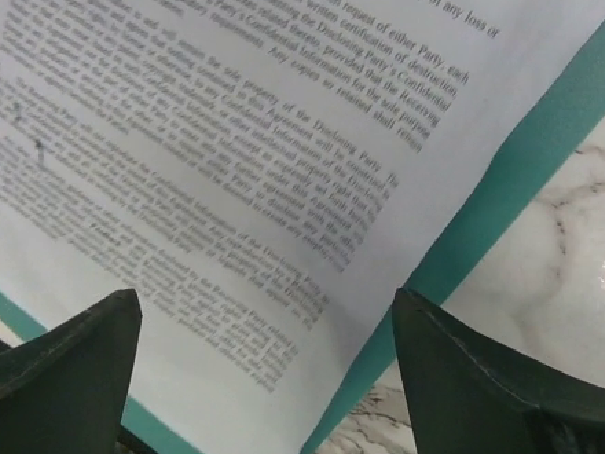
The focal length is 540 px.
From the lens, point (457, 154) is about 0.16 m away.
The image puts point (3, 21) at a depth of 0.21 m.
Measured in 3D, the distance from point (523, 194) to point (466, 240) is 0.02 m.
